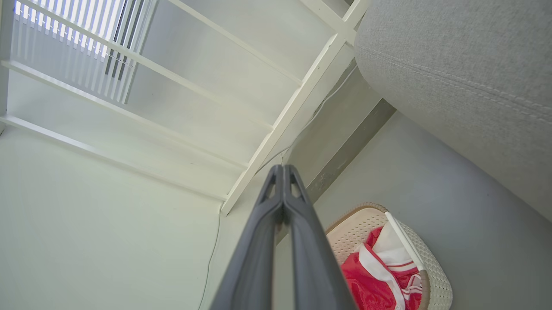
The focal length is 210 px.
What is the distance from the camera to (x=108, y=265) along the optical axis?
70.9 centimetres

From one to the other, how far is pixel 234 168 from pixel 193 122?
283 mm

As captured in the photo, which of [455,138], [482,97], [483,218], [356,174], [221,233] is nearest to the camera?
[482,97]

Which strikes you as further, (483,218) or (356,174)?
(356,174)

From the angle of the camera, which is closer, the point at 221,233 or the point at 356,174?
the point at 356,174

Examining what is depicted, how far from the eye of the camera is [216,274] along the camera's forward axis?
868 mm

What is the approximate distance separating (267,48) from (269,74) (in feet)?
0.34

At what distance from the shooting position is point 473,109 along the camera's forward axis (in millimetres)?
178

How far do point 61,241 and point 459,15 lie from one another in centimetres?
110.5

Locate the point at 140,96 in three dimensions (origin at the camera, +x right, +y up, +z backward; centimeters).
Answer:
(-57.0, 24.0, -86.9)

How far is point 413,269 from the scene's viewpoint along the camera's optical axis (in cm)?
38.3

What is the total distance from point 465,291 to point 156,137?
1.02 m

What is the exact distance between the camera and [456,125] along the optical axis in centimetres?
21.3

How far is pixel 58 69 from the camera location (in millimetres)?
734

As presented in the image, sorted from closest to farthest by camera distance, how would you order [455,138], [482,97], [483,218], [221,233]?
1. [482,97]
2. [455,138]
3. [483,218]
4. [221,233]

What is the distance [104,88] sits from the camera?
80.5 centimetres

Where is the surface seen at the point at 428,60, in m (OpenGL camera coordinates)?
(0.164, 0.100, -0.220)

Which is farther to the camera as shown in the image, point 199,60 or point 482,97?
point 199,60

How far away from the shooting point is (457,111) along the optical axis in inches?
7.84

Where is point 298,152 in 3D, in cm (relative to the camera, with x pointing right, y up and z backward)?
(10.0, 0.6, -92.4)

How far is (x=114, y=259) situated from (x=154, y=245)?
13.2 cm

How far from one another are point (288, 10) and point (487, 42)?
0.81m

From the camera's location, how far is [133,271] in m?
0.74
